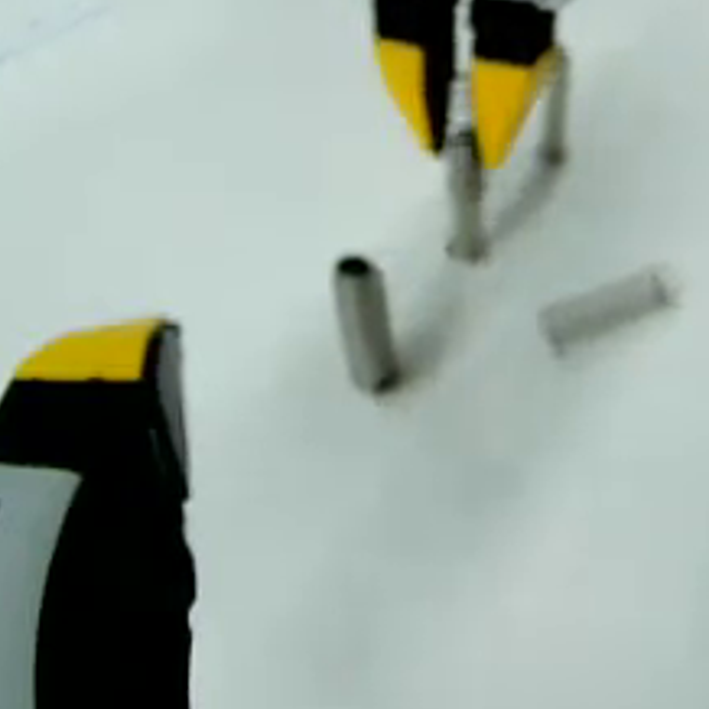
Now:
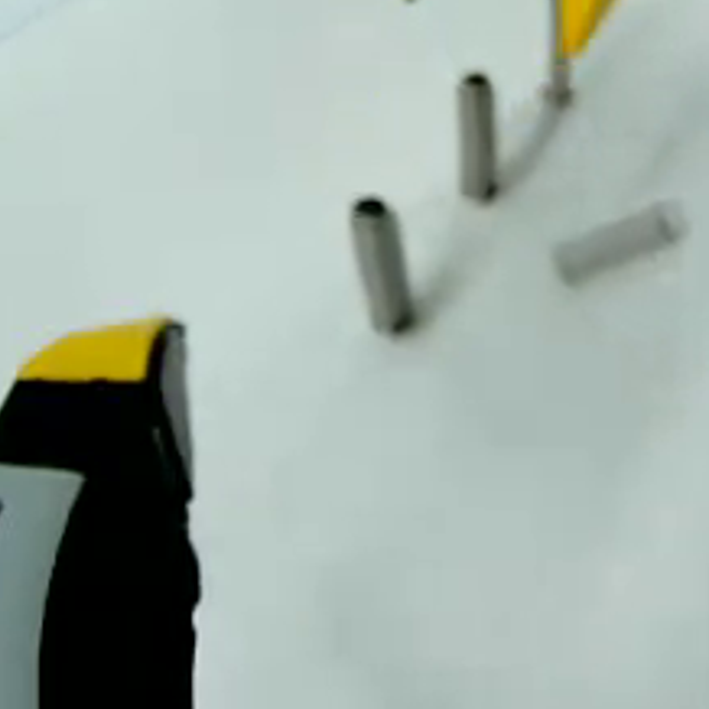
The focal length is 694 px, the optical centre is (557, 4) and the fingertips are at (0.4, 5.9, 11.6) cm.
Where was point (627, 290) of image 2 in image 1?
[618, 354]
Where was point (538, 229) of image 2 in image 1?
[526, 290]
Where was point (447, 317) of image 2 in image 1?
[433, 376]
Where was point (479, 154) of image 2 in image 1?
[466, 214]
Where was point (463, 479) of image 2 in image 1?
[448, 540]
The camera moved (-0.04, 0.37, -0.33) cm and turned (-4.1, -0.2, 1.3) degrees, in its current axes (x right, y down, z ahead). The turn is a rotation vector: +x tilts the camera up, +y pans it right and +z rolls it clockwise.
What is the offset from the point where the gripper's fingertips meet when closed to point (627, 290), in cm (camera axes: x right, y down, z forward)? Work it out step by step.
Match in image 1: (618, 354)
Lens distortion: too large to triangulate
Depth by eye: about 23.9 cm
Right of the camera: about 2.6 cm
Down from the camera: about 10.5 cm
Offset = (right, down, depth) - fingertips = (2.6, 10.5, 23.9) - (0.4, 5.9, 11.6) = (2.2, 4.6, 12.3) cm
Would the fingertips close on that exact spot? no
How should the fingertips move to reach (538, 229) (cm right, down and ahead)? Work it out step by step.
Match in image 1: (526, 290)
Lens distortion: too large to triangulate
Depth by eye: about 26.5 cm
Right of the camera: about -0.8 cm
Down from the camera: about 8.9 cm
Offset = (right, down, depth) - fingertips = (-0.8, 8.9, 26.5) - (0.4, 5.9, 11.6) = (-1.2, 3.0, 14.9) cm
Would the fingertips close on that exact spot? no
